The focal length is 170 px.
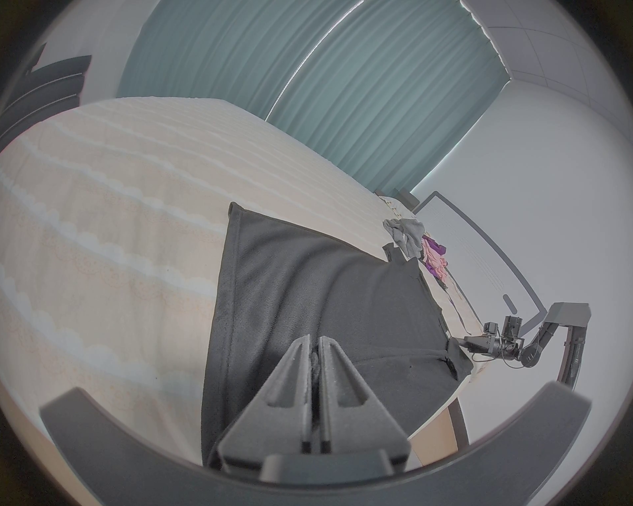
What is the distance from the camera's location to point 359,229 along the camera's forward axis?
470mm

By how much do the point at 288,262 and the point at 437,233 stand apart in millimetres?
1639

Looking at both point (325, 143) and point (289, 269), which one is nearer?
point (289, 269)

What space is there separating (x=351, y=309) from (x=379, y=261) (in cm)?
20.6

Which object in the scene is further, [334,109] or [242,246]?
[334,109]

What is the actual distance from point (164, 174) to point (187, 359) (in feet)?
0.74

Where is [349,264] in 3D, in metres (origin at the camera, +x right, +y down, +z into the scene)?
(0.056, 0.021, 0.293)

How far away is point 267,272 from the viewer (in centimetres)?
17.7

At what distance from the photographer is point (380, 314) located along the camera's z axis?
0.25 m

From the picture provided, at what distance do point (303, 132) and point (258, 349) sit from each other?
1.66 m

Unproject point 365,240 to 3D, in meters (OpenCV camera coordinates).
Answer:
(0.130, -0.034, 0.447)

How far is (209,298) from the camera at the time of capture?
126 millimetres

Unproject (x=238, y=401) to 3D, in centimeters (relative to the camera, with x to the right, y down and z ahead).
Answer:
(-5.2, 9.9, 8.6)

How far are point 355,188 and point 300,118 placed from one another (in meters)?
0.89

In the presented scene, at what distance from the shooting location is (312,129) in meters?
1.32

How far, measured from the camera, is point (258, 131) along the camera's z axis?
2.032 ft

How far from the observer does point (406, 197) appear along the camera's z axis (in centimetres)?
174.8

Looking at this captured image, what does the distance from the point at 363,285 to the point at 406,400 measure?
18.0cm

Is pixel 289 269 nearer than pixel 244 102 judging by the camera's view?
Yes

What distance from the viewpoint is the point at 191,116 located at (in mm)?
348

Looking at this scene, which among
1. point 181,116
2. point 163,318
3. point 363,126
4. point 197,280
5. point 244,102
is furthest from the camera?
point 363,126

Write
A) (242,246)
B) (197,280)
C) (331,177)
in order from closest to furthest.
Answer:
(197,280)
(242,246)
(331,177)

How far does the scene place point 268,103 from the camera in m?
1.12
